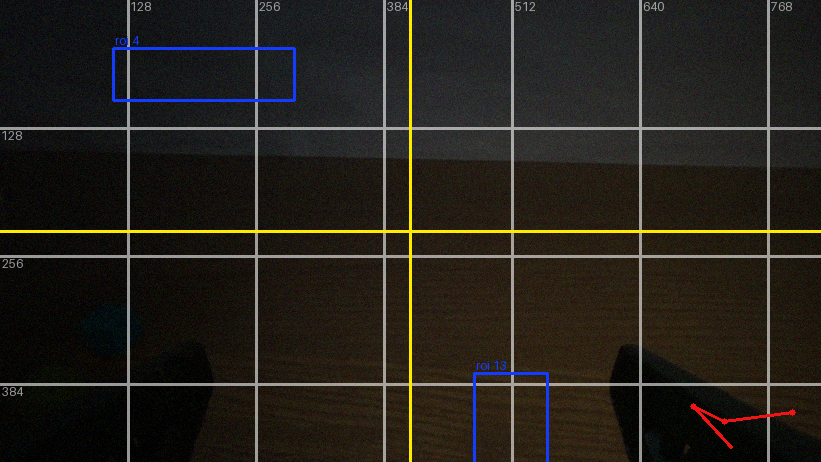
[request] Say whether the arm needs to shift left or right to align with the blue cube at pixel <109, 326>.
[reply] left
